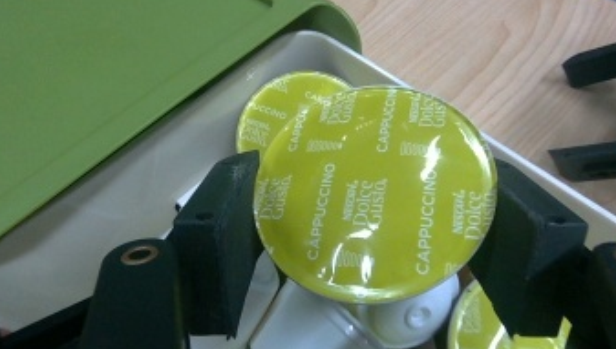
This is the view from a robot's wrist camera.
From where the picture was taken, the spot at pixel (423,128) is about nine centimetres away.
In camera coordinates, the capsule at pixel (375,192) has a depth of eight centimetres.
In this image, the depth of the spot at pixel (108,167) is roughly twelve centimetres.
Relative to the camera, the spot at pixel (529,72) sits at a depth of twenty-nine centimetres.
